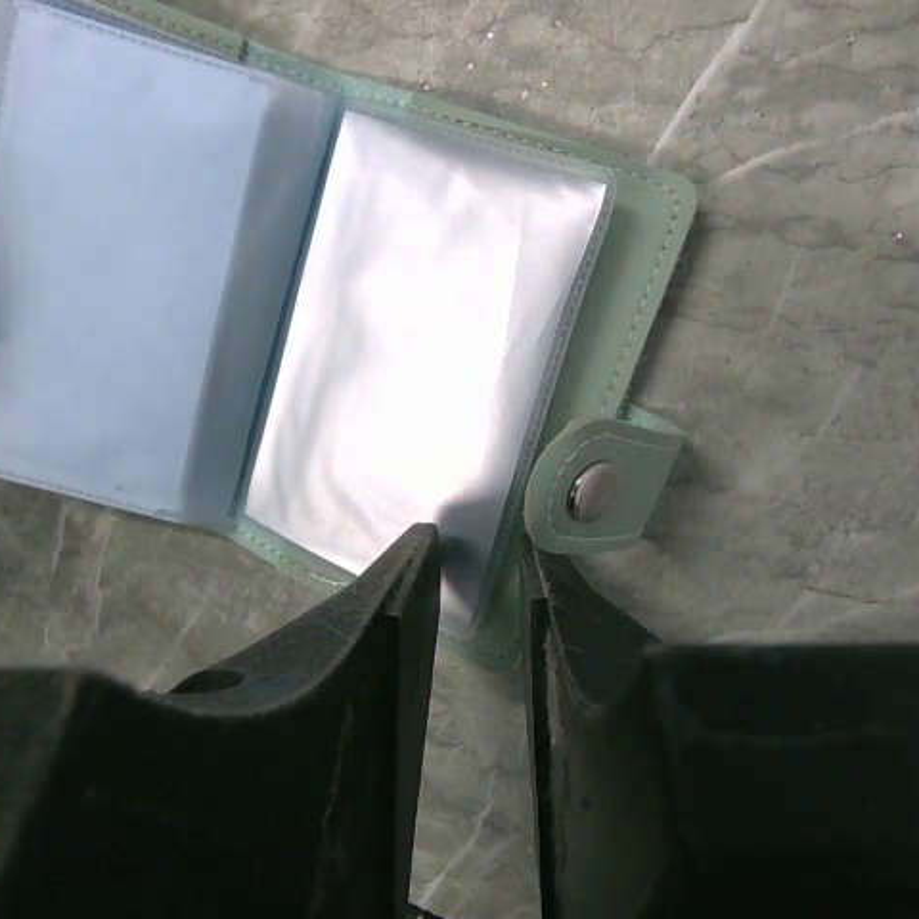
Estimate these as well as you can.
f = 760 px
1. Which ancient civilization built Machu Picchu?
The Inca
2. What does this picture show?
A green card holder with clear plastic sleeves lies on a marbled grey-green surface, with dark gripper jaws in front of it.
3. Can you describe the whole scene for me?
A green stitched card holder with clear plastic sleeves lies on a grey-green surface with pale, marble-like veins. Its strap has a round metal snap, and light glares off one of the sleeves. Two dark gripper jaws reach in from the bottom of the view.
4. How far is the point at [265, 345] in front of your fingers, counting only the gripper's forward direction, in centimeters? Just the number.
3.6
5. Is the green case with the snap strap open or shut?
Lying open
6. gripper has to go left to reach the point at [265, 345]? Write 1 for yes and 0 for no.
1
